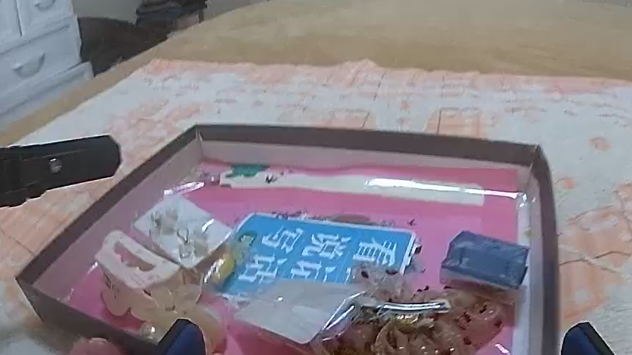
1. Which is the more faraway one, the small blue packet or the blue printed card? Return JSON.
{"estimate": "blue printed card"}
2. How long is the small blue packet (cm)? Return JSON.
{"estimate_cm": 4.3}
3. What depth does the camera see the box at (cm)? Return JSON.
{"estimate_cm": 37.5}
